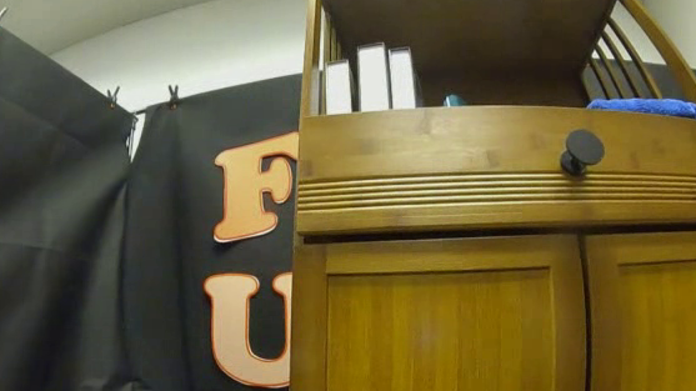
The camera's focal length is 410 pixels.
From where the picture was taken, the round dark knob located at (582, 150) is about 33.1 centimetres away.
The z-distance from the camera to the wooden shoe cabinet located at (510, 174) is 37.0 centimetres.
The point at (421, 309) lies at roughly 34.2 centimetres from the camera.
